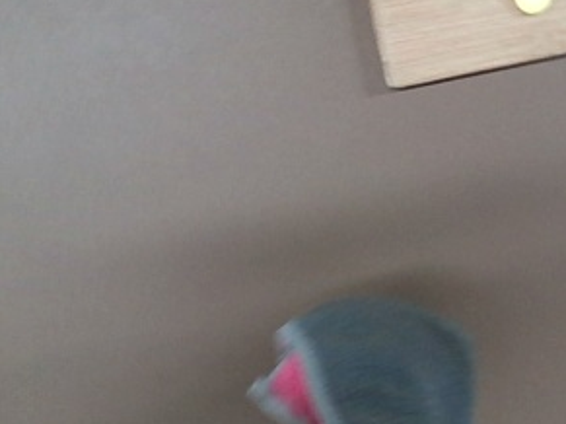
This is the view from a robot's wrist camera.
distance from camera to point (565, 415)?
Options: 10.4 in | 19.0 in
19.0 in
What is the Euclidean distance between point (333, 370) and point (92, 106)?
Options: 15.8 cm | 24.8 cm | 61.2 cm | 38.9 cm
24.8 cm
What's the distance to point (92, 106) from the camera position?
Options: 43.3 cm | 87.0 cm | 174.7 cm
43.3 cm
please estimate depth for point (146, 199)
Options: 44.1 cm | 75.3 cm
44.1 cm
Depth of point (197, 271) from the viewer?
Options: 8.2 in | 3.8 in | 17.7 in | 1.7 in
17.7 in
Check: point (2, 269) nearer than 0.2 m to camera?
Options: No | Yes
No
